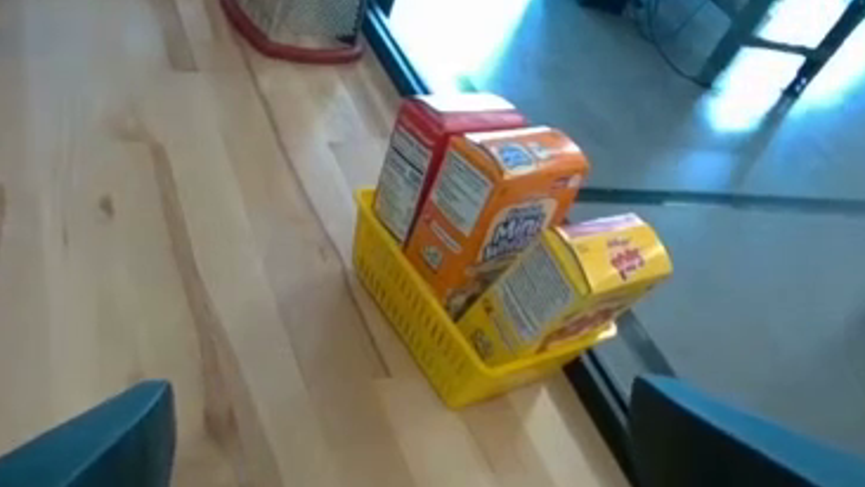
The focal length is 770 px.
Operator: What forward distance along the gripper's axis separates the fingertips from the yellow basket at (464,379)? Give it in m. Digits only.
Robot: 0.296
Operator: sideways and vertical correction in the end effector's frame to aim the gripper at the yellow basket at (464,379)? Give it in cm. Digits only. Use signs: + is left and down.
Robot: (-5.6, 14.8)
